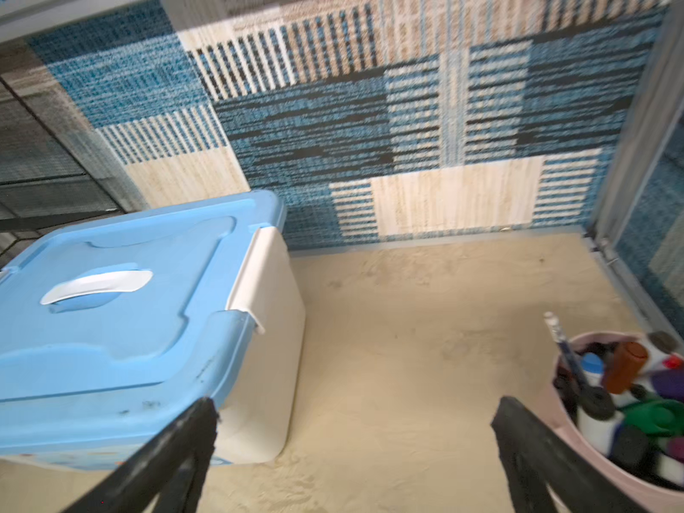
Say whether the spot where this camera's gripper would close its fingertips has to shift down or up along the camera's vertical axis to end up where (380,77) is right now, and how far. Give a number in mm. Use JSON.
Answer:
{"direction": "up", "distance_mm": 268}

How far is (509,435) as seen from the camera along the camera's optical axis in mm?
85

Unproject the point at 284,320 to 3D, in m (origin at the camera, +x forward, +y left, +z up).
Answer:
(0.329, 0.063, -0.067)

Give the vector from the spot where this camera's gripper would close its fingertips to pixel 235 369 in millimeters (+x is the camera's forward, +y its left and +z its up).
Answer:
(102, 74, -21)

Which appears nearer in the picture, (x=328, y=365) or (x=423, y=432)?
(x=423, y=432)

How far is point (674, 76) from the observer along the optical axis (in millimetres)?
298

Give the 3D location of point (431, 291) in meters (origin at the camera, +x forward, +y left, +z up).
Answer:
(0.409, -0.130, -0.046)

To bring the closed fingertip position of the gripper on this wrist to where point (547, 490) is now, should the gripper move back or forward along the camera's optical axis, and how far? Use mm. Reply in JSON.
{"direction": "back", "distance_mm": 18}

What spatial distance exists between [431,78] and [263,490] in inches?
18.81

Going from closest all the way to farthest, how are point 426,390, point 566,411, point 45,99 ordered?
point 566,411, point 426,390, point 45,99

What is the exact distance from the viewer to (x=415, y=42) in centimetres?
34.1

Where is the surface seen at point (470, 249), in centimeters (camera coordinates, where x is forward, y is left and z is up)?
(44.6, -20.4, 1.0)

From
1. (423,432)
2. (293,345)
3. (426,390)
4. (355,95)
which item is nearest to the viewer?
(423,432)

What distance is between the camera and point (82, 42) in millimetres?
400

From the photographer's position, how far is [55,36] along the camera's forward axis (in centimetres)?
39.9

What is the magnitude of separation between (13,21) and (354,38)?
0.39 m

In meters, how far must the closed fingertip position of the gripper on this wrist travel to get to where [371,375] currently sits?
0.27

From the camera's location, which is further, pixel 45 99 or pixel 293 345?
pixel 45 99

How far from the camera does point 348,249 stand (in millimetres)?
540

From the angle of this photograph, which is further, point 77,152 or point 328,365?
point 77,152

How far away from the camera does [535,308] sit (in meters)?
0.35

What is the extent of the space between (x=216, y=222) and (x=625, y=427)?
36.2 cm

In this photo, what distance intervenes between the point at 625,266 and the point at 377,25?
470 millimetres

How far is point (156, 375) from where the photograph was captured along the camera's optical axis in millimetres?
194

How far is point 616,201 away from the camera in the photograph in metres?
0.40

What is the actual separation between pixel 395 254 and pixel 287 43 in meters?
0.31

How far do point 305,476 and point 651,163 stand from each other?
53.9 centimetres
